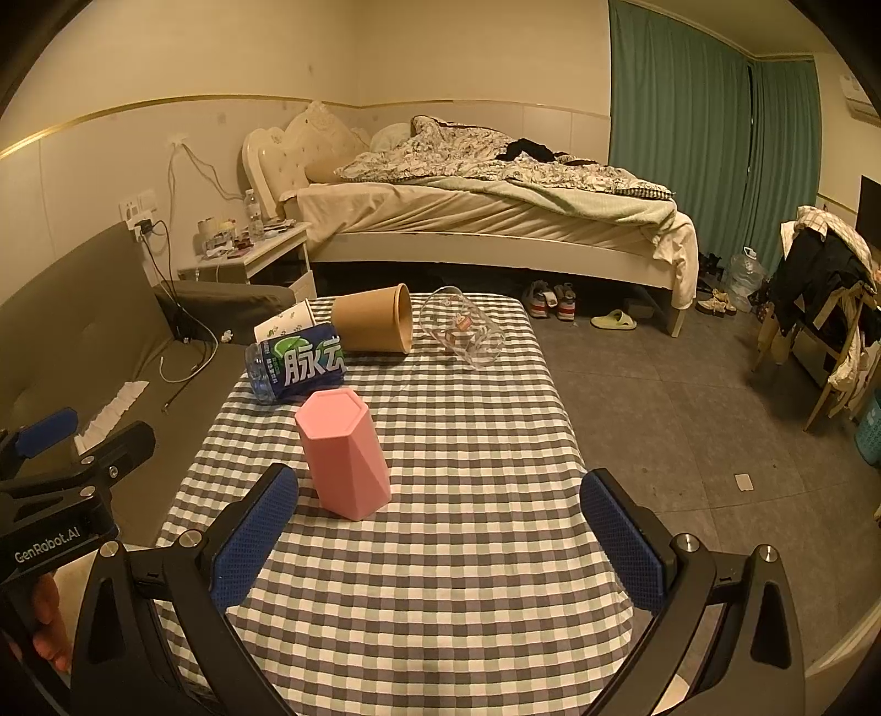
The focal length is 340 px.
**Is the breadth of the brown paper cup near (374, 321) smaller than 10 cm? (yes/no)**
yes

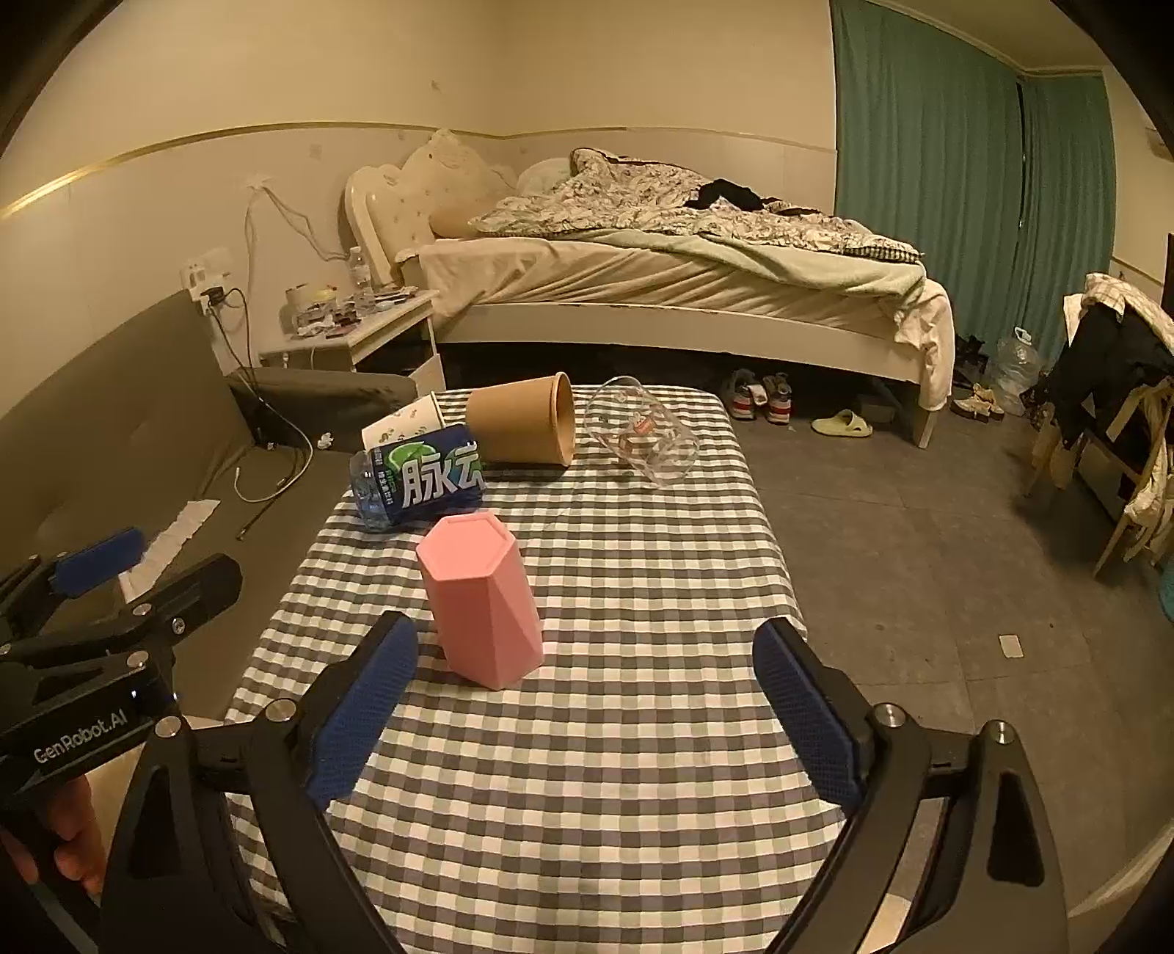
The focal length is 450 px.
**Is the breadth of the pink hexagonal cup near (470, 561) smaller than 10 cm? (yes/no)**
yes

